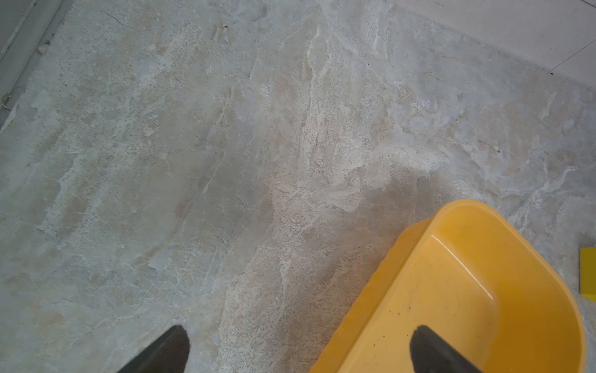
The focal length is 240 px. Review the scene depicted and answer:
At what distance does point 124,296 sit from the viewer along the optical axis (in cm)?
17.5

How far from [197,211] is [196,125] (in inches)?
3.05

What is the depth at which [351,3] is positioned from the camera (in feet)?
1.071

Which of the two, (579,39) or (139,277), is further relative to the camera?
(579,39)

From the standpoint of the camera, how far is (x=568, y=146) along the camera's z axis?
35.2cm

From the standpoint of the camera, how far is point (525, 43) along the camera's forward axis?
0.378 m

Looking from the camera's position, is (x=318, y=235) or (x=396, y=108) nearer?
(x=318, y=235)

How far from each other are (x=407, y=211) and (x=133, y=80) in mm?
298

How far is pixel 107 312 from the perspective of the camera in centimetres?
17.0

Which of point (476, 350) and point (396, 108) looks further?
point (396, 108)

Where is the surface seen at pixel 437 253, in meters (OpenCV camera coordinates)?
(0.148, 0.067, 0.244)

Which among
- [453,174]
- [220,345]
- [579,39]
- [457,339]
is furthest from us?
[579,39]

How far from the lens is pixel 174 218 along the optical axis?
19.9 centimetres

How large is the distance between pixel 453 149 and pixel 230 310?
0.306m

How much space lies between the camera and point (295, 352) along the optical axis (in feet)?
0.623

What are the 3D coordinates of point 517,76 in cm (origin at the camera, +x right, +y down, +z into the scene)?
(34.3, -16.0, 37.2)

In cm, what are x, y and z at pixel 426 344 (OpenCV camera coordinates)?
(4.5, 5.2, 7.9)

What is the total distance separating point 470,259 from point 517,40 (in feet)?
1.160

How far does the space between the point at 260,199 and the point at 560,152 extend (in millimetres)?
442

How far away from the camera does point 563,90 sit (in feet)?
1.285

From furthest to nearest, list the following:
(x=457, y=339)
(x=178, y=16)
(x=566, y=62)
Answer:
1. (x=566, y=62)
2. (x=178, y=16)
3. (x=457, y=339)

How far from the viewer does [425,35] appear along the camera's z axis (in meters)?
0.346

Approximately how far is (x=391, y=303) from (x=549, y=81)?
45.1 centimetres
